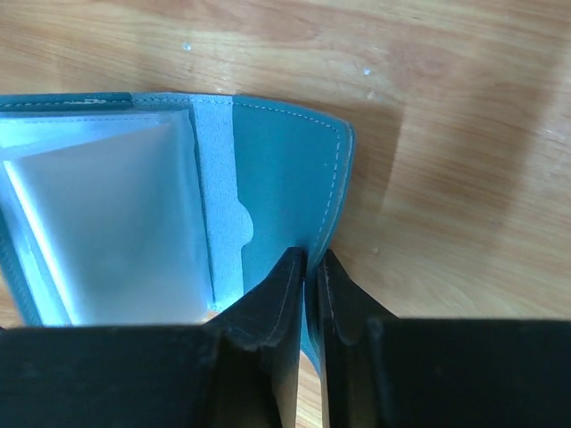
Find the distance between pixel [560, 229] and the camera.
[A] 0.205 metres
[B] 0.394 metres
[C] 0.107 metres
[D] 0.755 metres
C
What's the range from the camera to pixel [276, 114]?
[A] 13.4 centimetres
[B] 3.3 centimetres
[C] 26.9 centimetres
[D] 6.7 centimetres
A
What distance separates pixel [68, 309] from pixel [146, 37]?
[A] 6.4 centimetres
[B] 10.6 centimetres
B
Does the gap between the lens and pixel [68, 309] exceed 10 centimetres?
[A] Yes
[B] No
A
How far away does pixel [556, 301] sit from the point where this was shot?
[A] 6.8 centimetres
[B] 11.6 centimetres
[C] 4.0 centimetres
B
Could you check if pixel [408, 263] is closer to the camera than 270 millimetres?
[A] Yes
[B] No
A
